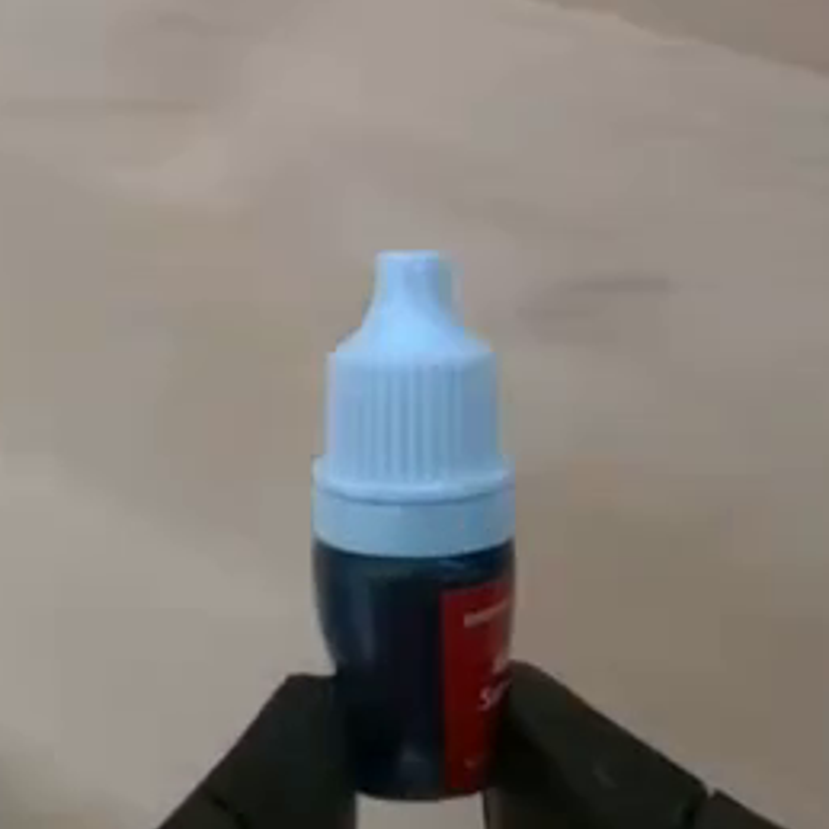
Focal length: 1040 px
What's the real length of the small bottle, longest dimension? In cm, please. No need to be exact. Format: JSON
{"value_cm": 5}
Tell me how wide the small bottle is. In cm, please. No need to be exact. Format: JSON
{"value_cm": 2}
What's the z-distance of the small bottle from the camera? In cm, please. No need to be exact. Format: JSON
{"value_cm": 9}
